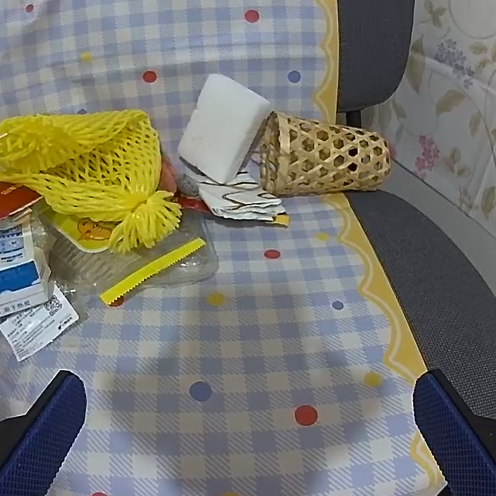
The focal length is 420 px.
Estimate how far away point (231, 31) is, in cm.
39.7
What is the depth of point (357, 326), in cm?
32.1
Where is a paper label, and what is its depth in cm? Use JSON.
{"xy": [40, 326], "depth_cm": 28.7}
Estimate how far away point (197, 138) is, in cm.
43.6
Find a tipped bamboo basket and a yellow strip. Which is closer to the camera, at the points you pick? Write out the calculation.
Tipped bamboo basket: at (324, 153), depth ≈ 41.8 cm
Yellow strip: at (152, 270), depth ≈ 32.2 cm
Depths: 32.2 < 41.8
Closer: yellow strip
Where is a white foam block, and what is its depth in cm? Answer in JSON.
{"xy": [223, 129], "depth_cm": 41.7}
